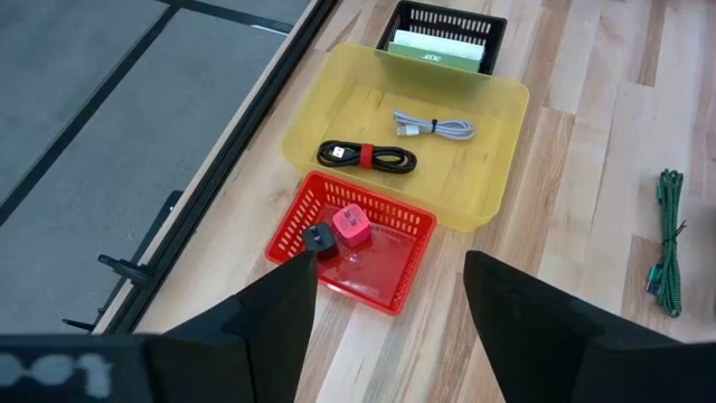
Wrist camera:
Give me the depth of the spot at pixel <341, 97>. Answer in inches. 20.5 in.
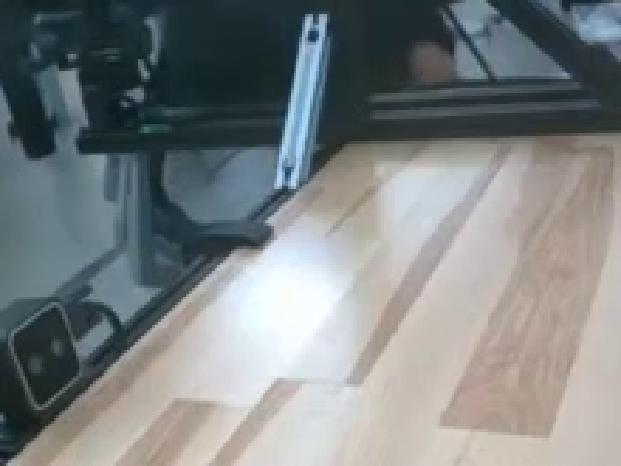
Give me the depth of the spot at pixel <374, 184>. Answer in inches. 27.2 in.
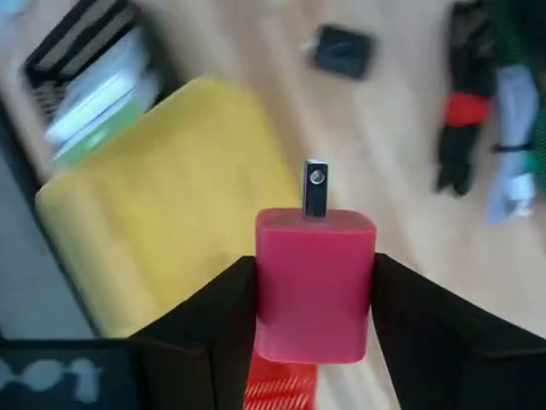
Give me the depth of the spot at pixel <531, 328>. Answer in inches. 11.1 in.
